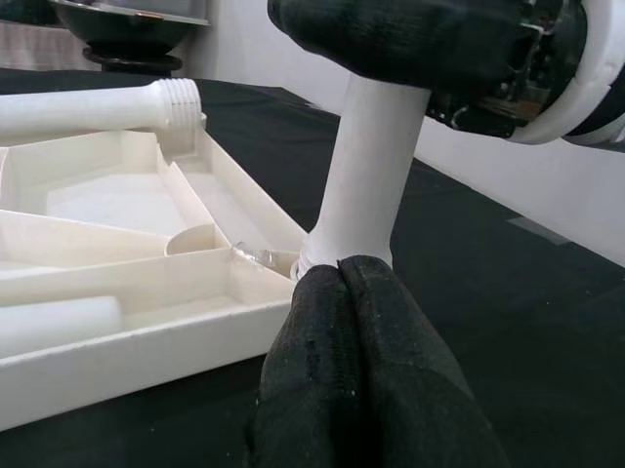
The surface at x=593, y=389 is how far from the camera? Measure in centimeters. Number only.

23.4

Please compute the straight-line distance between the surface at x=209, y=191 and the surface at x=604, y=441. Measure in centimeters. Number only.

32.9

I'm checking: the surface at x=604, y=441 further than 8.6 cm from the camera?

yes

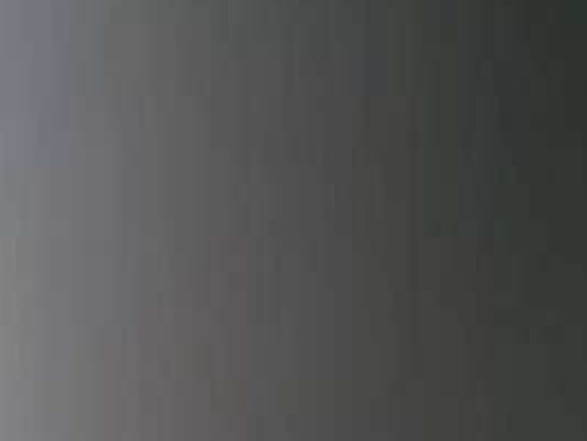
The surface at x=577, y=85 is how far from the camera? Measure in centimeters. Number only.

4.7

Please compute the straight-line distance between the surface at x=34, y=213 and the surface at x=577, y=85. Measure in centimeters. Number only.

3.0

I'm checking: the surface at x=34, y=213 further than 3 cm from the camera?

yes

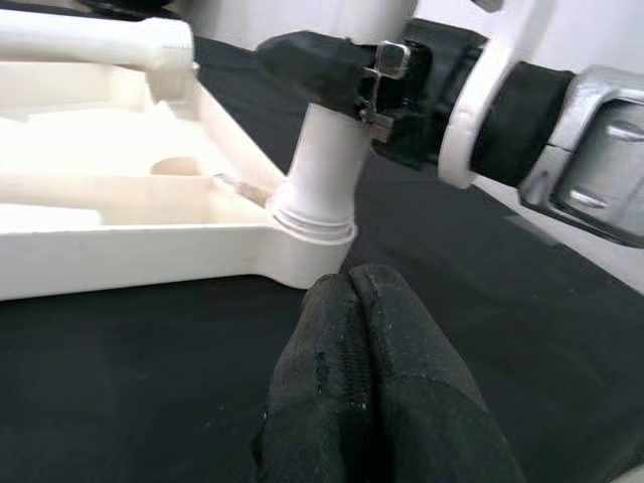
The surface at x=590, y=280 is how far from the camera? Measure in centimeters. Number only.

42.5

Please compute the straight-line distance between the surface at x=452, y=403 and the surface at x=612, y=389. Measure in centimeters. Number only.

28.9

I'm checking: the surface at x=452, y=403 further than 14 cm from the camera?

no

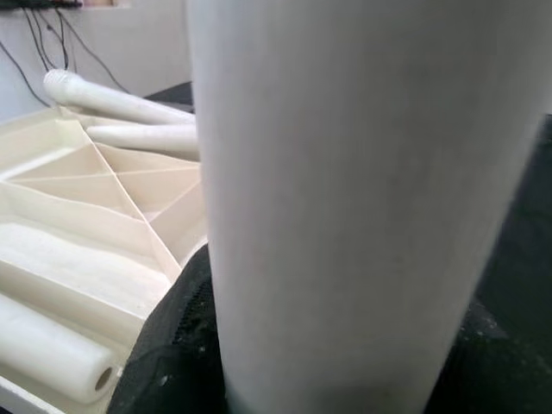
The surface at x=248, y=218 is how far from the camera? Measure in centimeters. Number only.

5.2

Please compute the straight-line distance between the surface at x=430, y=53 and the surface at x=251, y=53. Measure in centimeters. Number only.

2.1

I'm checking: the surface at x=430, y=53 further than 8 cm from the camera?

no

